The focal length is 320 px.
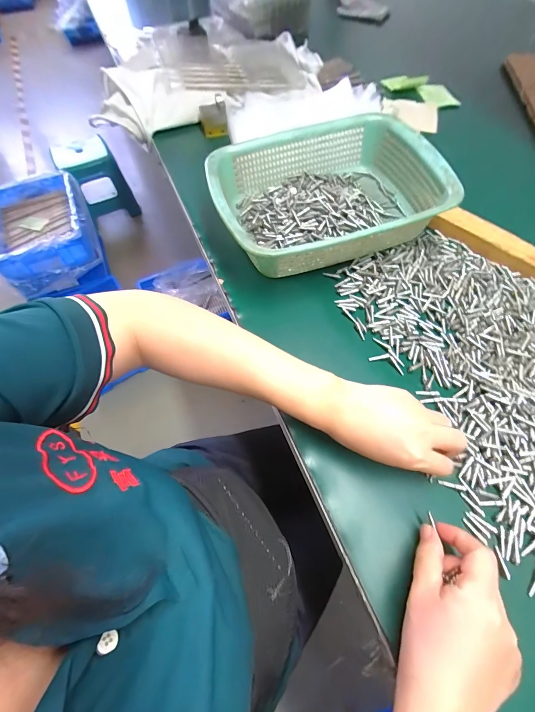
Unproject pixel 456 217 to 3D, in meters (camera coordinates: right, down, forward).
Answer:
(0.274, -0.201, 0.468)

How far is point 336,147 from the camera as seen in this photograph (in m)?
0.492

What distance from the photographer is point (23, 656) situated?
14.0cm

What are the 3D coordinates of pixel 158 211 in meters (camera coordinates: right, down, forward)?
(-0.505, -0.670, 1.501)

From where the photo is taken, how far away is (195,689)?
16.6 centimetres

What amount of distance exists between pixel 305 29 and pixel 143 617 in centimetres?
117.9

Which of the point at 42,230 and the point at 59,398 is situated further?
the point at 42,230

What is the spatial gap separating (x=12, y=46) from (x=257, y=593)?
287.4 cm

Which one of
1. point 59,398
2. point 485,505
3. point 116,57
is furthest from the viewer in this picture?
point 116,57

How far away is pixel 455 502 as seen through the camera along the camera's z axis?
30.5 centimetres

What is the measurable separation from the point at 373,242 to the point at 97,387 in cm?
35.1

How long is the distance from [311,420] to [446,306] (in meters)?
0.256

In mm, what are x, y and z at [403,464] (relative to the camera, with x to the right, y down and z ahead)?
(113, 90, 269)

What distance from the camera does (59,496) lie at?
0.189m

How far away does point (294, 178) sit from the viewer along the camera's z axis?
19.69 inches

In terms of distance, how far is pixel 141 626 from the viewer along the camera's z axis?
17.6 centimetres

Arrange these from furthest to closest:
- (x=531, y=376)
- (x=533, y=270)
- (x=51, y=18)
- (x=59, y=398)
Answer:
1. (x=51, y=18)
2. (x=533, y=270)
3. (x=531, y=376)
4. (x=59, y=398)

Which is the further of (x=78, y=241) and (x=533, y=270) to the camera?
(x=78, y=241)

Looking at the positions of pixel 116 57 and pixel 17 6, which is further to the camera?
pixel 17 6

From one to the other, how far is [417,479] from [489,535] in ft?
0.229

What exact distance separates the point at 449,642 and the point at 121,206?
1.687 metres

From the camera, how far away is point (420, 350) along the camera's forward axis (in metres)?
0.383

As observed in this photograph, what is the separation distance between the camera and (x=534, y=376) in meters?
0.358
